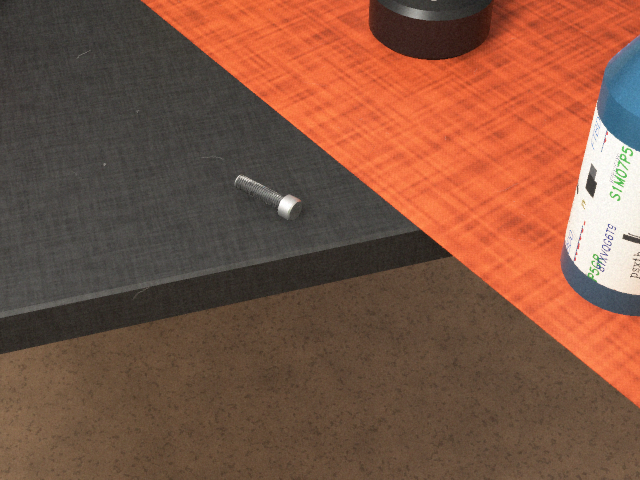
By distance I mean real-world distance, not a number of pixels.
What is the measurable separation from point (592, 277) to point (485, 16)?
0.215 meters

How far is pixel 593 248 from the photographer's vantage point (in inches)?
19.18

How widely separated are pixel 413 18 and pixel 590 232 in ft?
0.676

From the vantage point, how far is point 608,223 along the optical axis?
47.2 centimetres

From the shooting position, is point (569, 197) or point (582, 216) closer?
point (582, 216)

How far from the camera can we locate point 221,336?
1492 mm

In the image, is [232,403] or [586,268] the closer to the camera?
[586,268]

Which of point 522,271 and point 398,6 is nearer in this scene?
point 522,271

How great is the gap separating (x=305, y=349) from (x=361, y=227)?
946mm

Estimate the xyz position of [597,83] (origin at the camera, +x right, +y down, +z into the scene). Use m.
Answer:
(0.168, -0.095, 0.635)

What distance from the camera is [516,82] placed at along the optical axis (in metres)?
0.635

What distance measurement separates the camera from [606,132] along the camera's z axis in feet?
1.475

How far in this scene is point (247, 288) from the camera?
1.766ft

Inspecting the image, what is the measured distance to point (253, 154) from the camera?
0.586 m

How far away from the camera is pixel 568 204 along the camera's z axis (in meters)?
0.557

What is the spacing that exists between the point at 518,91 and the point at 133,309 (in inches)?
10.53

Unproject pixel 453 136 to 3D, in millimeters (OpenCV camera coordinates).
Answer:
(76, -59, 598)
